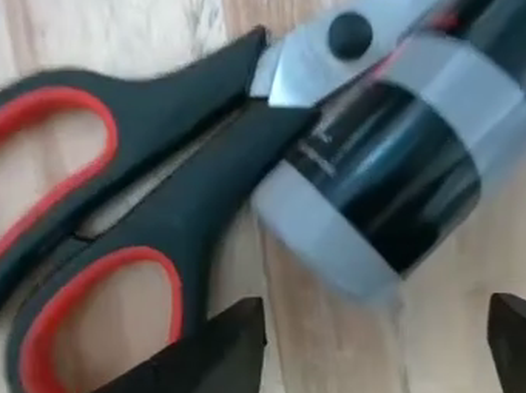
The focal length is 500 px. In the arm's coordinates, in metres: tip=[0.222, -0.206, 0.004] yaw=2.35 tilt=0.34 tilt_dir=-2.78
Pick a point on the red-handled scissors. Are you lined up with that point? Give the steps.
Red-handled scissors: at (60, 235)
Going straight down, the gripper lands at: (361, 300)
Gap right in the image ~ -0.067 m
Gap up in the image ~ 0.017 m
Image right, in the arm's axes = (cos(yaw), sin(yaw)) = (cos(2.35), sin(2.35)) = (-0.703, 0.711)
Image up, in the arm's axes = (-sin(yaw), cos(yaw)) = (-0.711, -0.703)
Move = gap right * image right + gap up * image up = -0.067 * (-0.703, 0.711) + 0.017 * (-0.711, -0.703) = (0.035, -0.060) m
New position = tip + move = (0.222, -0.206) + (0.035, -0.060) = (0.257, -0.266) m
Length of the move = sqrt(0.035**2 + (-0.060)**2) = 0.069 m
Lined up (within 0.02 m)? 0.069 >= 0.02, so no
